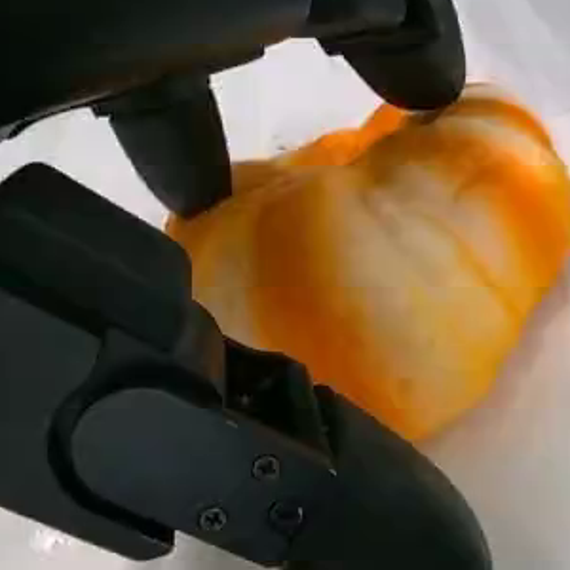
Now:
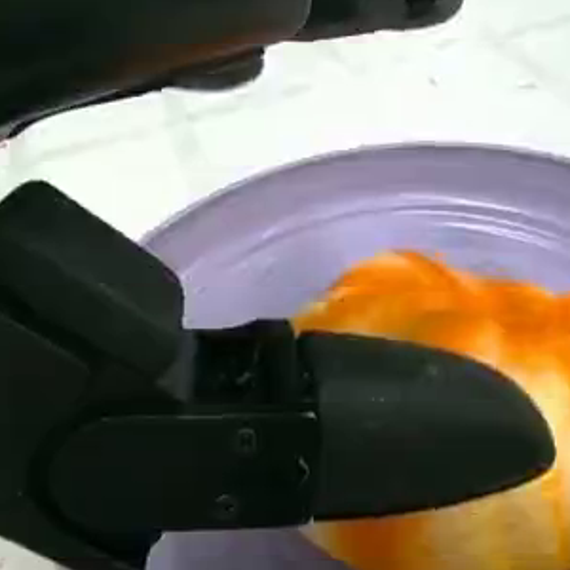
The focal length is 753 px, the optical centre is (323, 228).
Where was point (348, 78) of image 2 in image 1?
out of view
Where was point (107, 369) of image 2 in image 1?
on the gripper
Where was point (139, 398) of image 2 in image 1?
on the gripper
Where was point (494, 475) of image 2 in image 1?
on the gripper
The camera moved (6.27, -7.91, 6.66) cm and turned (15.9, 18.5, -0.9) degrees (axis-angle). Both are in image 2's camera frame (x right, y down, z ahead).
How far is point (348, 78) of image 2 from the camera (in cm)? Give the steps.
Same point in image 1: out of view, so can't triangulate
Depth ≈ 41.0 cm
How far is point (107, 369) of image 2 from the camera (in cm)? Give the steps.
Same point in image 1: it moves with the camera, so can't triangulate
Depth ≈ 9.0 cm
